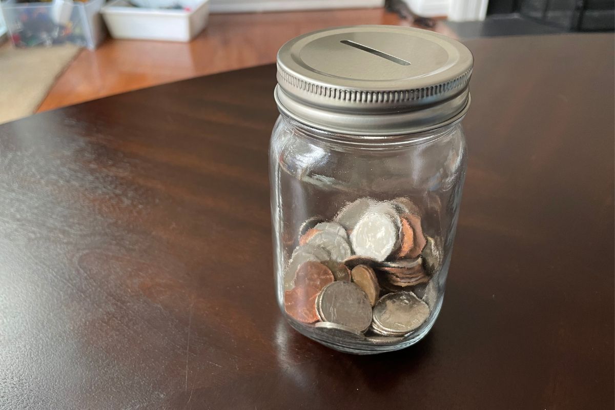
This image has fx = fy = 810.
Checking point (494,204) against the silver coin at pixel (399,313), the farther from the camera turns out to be point (494,204).
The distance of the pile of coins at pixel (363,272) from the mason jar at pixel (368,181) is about 3.8 centimetres.
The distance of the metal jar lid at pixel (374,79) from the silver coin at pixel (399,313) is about 10.3 centimetres.
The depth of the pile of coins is 33.9 centimetres.
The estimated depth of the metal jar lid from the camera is 29.4 centimetres.
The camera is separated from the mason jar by 34.0 centimetres.
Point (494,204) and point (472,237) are 3.7 centimetres apart.
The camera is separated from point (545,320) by 36.5 centimetres.
